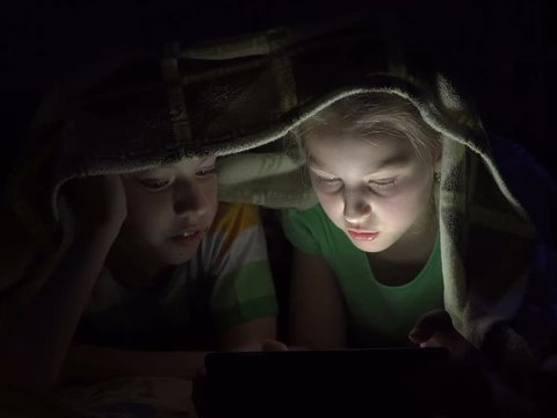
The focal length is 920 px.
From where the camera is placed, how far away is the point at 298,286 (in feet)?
4.25

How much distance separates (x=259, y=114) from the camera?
3.61ft

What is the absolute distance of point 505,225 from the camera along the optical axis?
115cm

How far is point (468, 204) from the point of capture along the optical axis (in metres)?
1.14

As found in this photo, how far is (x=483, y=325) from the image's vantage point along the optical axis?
3.65 ft

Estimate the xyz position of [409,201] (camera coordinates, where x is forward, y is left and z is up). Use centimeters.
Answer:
(113, -16, 1)

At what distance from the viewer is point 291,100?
3.57 feet

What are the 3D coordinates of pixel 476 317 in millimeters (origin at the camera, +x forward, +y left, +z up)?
(1121, -241, -132)

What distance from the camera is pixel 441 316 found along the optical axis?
107 cm

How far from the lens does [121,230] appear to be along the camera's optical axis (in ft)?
4.00

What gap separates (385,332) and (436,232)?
0.52 feet

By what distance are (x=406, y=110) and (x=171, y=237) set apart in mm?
339

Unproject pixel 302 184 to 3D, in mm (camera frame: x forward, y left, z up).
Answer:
(1274, -33, 35)

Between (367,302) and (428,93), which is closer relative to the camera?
(428,93)

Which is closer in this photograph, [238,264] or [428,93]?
[428,93]

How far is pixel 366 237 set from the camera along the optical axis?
1.14 m

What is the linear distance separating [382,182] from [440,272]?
0.63 feet

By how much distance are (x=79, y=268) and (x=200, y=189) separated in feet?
0.58

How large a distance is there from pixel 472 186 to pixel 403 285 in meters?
0.19

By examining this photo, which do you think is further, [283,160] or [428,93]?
[283,160]

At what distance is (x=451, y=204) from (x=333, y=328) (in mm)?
257
